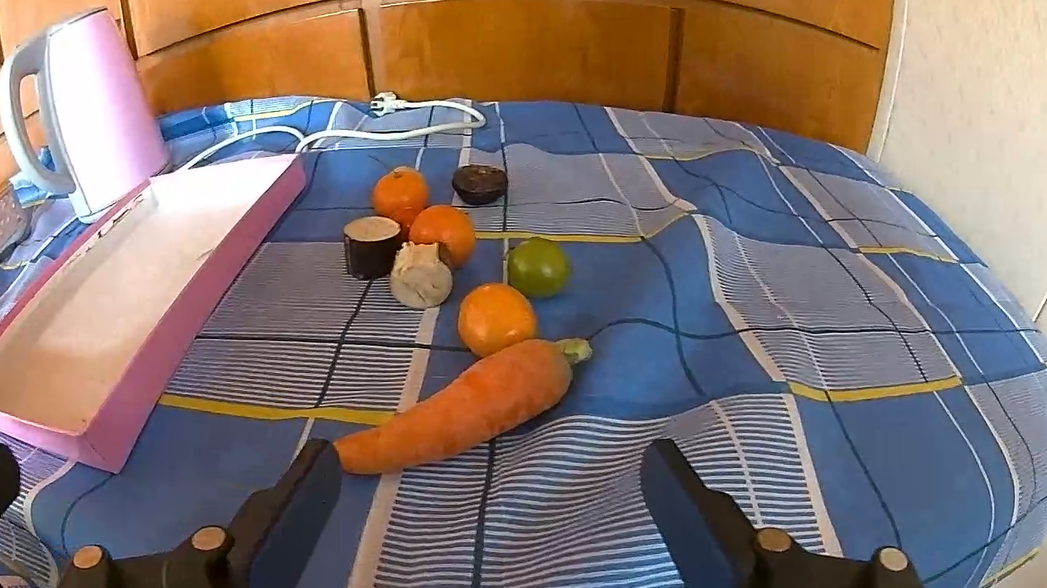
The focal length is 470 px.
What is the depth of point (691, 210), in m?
0.31
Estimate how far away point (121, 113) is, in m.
0.35
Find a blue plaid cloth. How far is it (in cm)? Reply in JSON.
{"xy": [778, 310], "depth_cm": 23.7}
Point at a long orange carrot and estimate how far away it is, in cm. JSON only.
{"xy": [518, 382], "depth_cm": 17.4}
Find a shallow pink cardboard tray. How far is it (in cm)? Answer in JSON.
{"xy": [161, 253], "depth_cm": 30.4}
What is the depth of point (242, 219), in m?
0.28
